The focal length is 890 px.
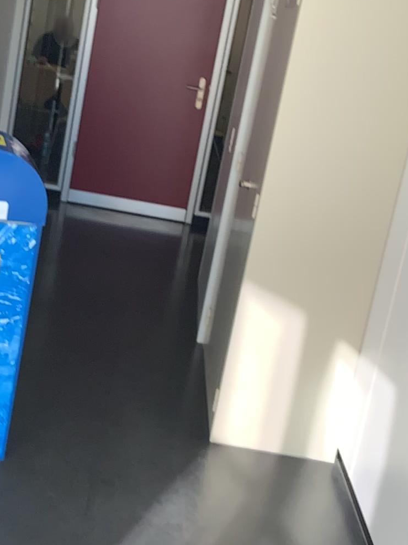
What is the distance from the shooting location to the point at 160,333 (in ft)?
15.0

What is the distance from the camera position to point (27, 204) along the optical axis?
9.39ft

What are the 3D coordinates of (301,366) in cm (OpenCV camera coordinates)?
(38, 36, 351)

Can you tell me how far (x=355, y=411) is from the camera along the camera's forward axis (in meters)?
3.37

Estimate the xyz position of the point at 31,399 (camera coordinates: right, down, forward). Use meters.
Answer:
(-0.69, 0.51, 3.63)

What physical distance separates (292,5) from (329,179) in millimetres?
1048

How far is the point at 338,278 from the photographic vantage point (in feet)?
11.2

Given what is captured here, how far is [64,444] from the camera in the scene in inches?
130

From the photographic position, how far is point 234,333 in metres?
3.43

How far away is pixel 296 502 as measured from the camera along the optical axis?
10.7ft

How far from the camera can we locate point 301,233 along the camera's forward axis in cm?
334

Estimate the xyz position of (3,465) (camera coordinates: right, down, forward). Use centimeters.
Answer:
(-69, 66, 311)

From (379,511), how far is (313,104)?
140cm

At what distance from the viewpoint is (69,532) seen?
9.23 ft
